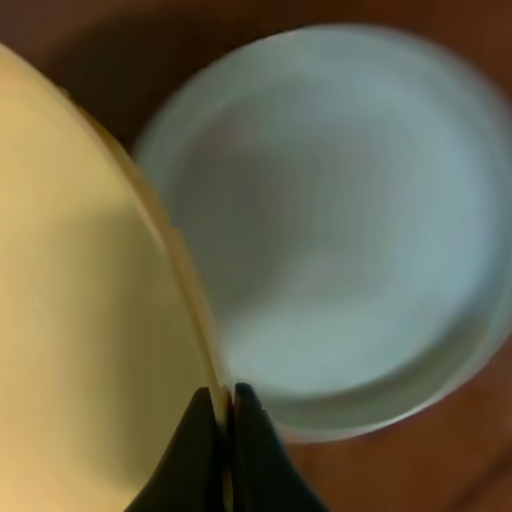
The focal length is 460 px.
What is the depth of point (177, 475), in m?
0.061
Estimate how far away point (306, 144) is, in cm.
22.2
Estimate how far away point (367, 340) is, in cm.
20.2
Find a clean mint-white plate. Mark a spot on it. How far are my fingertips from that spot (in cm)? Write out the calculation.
Where the fingertips would meet: pixel (210, 423), depth ≈ 9.5 cm
Clean mint-white plate: pixel (359, 229), depth ≈ 20.8 cm
Ahead = object depth - fingertip depth = 20.8 - 9.5 = 11.3 cm
Right of the fingertips ≈ 6.7 cm
Down from the fingertips ≈ -4.6 cm
Distance = √(ahead² + right² + down²) = √(11.3² + 6.7² + (-4.6)²) = 13.9 cm
